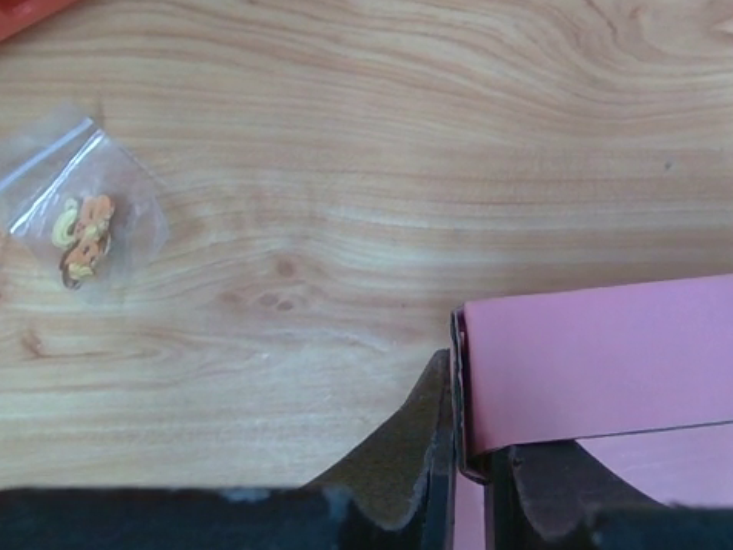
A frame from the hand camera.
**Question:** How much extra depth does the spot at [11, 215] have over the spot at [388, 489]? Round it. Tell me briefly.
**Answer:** About 14 centimeters.

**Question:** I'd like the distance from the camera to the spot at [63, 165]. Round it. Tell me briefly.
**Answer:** That's 22 centimeters.

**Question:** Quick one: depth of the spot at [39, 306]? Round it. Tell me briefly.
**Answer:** Around 22 centimeters.

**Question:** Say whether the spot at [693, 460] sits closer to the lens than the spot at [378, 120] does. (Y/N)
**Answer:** Y

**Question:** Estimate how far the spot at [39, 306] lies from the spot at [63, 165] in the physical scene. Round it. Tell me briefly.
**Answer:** It's about 4 centimeters.

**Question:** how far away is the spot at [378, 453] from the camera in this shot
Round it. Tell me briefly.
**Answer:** Maybe 9 centimeters.

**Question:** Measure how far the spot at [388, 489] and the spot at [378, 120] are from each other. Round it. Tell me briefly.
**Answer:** I'd say 15 centimeters.

